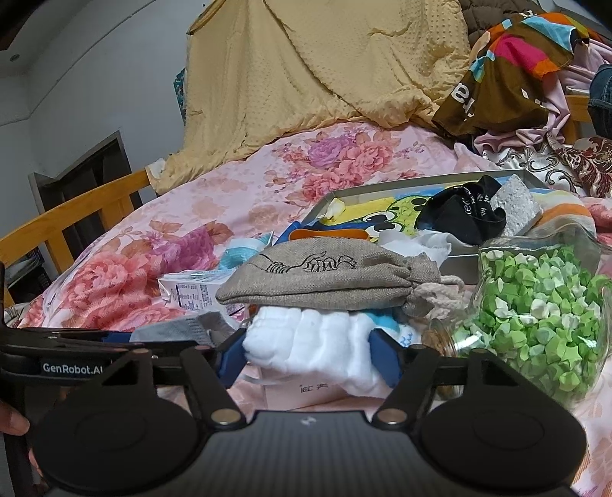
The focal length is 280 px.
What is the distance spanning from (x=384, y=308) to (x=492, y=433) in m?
0.12

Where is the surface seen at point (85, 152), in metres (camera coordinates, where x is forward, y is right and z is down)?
(1.398, -1.571, -0.788)

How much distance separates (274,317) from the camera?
0.446 feet

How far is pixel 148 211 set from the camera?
486 mm

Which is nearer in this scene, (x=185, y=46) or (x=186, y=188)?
(x=186, y=188)

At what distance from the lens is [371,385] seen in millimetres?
123

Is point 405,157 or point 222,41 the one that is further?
point 222,41

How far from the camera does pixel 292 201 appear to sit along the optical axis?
58.1 centimetres

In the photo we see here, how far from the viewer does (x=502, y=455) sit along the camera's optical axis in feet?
0.12

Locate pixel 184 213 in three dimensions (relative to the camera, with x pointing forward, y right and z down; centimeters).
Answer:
(51.4, -24.6, -10.1)

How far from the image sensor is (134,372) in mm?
73

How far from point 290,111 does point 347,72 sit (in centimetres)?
26.6

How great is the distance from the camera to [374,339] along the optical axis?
4.99 inches

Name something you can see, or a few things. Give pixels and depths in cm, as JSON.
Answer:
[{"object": "black cloth", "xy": [463, 218], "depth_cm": 23.9}, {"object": "grey sponge block", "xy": [516, 208], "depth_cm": 20.4}, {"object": "white fluffy cloth", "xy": [318, 340], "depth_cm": 13.0}, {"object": "grey tray", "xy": [383, 189], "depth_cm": 47.3}, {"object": "grey drawstring pouch", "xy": [325, 279], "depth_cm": 14.6}]

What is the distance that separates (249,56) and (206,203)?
0.76 metres

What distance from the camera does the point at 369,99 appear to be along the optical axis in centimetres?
72.0

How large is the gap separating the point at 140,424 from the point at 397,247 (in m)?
0.23

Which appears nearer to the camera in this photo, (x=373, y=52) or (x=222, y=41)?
(x=373, y=52)
